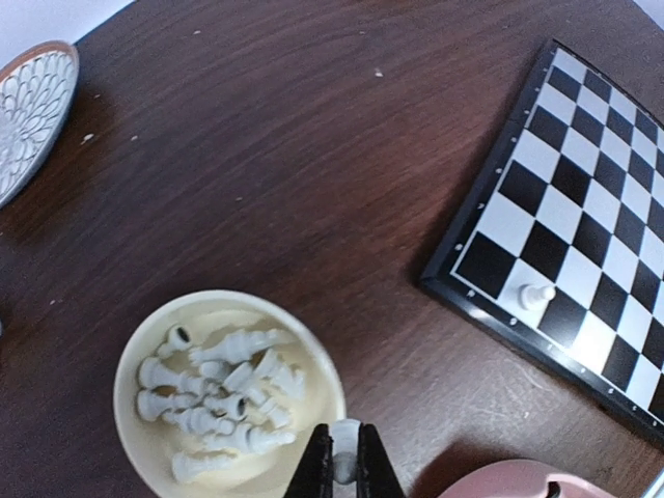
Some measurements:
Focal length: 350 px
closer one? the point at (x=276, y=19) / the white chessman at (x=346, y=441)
white chessman at (x=346, y=441)
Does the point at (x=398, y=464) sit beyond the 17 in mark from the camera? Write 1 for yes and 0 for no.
0
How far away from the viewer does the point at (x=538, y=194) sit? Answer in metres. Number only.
0.21
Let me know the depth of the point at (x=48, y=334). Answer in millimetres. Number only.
197
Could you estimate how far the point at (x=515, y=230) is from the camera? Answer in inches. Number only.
8
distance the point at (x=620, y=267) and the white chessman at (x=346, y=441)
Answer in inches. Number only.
9
